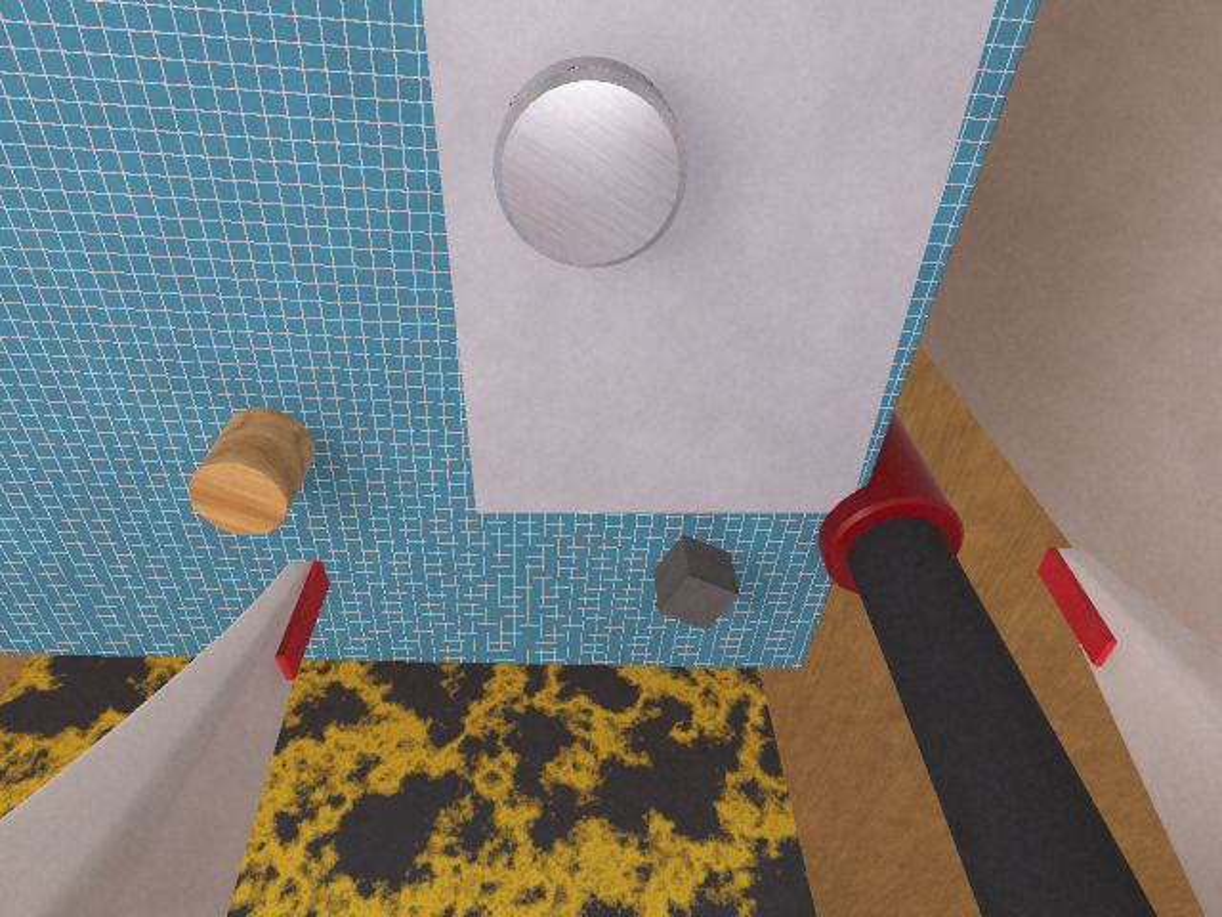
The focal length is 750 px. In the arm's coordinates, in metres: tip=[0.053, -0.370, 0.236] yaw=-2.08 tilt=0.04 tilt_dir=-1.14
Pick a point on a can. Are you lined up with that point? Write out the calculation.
Can: pixel (589, 163)
Going straight down, the gripper lands at: (616, 129)
Offset right in the picture: about -0.012 m
Offset up in the picture: about -0.014 m
Picture right, in the arm's axes = (cos(yaw), sin(yaw)) = (cos(-2.08), sin(-2.08)) = (-0.487, -0.873)
Picture up, in the arm's axes = (-sin(yaw), cos(yaw)) = (0.873, -0.487)
Move = offset right * picture right + offset up * picture up = -0.012 * (-0.487, -0.873) + (-0.014) * (0.873, -0.487) = (-0.006, 0.017) m
Goal = tip + move = (0.053, -0.370) + (-0.006, 0.017) = (0.047, -0.353) m
Length of the move = sqrt((-0.006)^2 + 0.017^2) = 0.018 m
Lined up (within 0.02 m)? 0.018 < 0.02, so yes
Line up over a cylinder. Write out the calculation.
Cylinder: pixel (252, 472)
Going straight down, the gripper lands at: (616, 129)
Offset right in the picture: about -0.193 m
Offset up in the picture: about -0.159 m
Picture right, in the arm's axes = (cos(yaw), sin(yaw)) = (cos(-2.08), sin(-2.08)) = (-0.487, -0.873)
Picture up, in the arm's axes = (-sin(yaw), cos(yaw)) = (0.873, -0.487)
Move = offset right * picture right + offset up * picture up = -0.193 * (-0.487, -0.873) + (-0.159) * (0.873, -0.487) = (-0.045, 0.246) m
Goal = tip + move = (0.053, -0.370) + (-0.045, 0.246) = (0.008, -0.124) m
Length of the move = sqrt((-0.045)^2 + 0.246^2) = 0.250 m
Lined up already (within 0.02 m)? 0.250 >= 0.02, so no
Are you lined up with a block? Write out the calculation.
Block: pixel (695, 583)
Going straight down, the gripper lands at: (616, 129)
Offset right in the picture: about 0.046 m
Offset up in the picture: about -0.272 m
Picture right, in the arm's axes = (cos(yaw), sin(yaw)) = (cos(-2.08), sin(-2.08)) = (-0.487, -0.873)
Picture up, in the arm's axes = (-sin(yaw), cos(yaw)) = (0.873, -0.487)
Move = offset right * picture right + offset up * picture up = 0.046 * (-0.487, -0.873) + (-0.272) * (0.873, -0.487) = (-0.260, 0.092) m
Goal = tip + move = (0.053, -0.370) + (-0.260, 0.092) = (-0.207, -0.278) m
Length of the move = sqrt((-0.260)^2 + 0.092^2) = 0.276 m
Lined up (within 0.02 m)? 0.276 >= 0.02, so no
